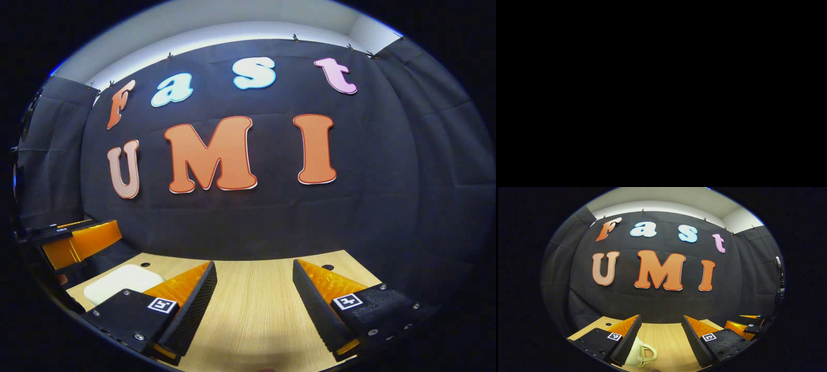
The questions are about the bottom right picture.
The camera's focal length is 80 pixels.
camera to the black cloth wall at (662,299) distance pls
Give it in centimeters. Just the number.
65.6
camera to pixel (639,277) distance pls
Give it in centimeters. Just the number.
61.1
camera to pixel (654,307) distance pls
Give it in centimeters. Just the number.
65.7
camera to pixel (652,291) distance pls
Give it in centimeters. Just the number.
64.2
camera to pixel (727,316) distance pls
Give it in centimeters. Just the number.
77.0
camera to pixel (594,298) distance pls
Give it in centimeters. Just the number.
60.5
